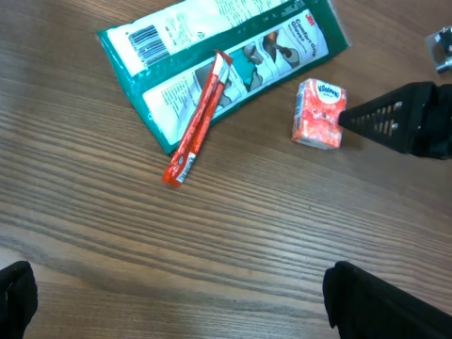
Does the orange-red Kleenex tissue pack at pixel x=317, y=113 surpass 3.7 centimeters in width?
Yes
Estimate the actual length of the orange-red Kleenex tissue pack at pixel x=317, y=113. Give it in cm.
7.5
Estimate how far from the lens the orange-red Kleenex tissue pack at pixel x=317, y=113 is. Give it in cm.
35.0
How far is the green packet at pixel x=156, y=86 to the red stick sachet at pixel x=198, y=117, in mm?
53
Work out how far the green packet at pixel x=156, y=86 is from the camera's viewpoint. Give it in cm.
31.2
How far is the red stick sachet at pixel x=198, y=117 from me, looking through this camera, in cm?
31.3
